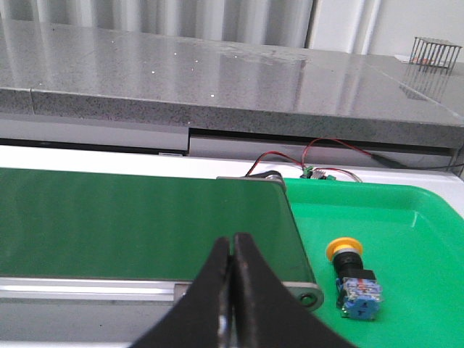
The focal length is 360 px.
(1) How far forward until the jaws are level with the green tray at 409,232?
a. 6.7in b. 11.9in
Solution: b.
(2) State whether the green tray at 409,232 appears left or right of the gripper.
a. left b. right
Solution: b.
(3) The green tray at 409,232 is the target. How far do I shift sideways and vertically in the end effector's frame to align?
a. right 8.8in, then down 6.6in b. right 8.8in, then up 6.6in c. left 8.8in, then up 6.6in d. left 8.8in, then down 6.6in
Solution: a.
